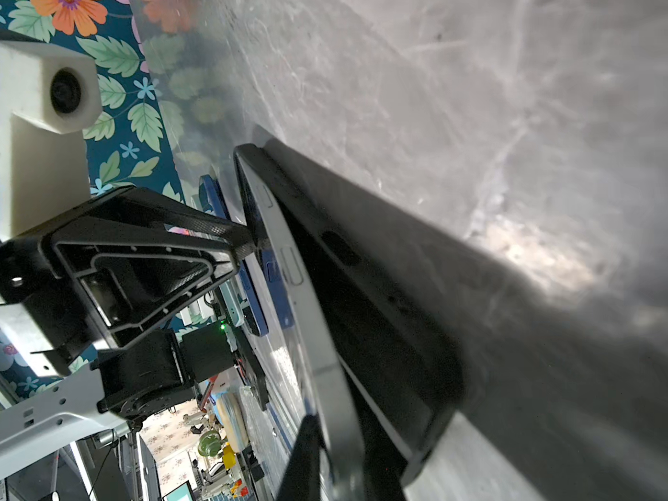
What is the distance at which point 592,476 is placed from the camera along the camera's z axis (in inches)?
2.46

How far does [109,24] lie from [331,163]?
1.952ft

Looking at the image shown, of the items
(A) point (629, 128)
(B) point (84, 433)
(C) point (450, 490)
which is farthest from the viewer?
(B) point (84, 433)

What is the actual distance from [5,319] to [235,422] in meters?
0.75

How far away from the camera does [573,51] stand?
0.04m

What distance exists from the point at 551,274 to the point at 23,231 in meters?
0.22

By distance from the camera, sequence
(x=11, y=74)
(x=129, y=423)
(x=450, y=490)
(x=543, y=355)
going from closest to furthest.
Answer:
(x=543, y=355) < (x=450, y=490) < (x=11, y=74) < (x=129, y=423)

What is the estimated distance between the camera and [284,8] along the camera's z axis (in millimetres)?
105

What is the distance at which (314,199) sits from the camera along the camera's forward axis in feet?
0.41

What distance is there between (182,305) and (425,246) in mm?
152

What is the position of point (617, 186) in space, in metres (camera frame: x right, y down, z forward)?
(0.040, -0.009, 0.045)

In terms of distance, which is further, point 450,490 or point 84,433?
point 84,433

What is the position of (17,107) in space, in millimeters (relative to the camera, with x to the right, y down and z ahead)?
(-131, -55, 134)

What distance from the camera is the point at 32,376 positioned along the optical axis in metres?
0.64

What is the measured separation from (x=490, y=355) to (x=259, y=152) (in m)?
0.13

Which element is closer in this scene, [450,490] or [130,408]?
[450,490]

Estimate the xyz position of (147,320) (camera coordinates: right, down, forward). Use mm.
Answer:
(-105, 37, 182)

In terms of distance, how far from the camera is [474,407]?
86 mm

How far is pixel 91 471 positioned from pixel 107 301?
911 millimetres

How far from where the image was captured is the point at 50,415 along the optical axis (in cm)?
33.1

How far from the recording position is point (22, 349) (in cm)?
16.0

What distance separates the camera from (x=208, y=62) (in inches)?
7.89

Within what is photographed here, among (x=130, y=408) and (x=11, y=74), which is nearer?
(x=11, y=74)
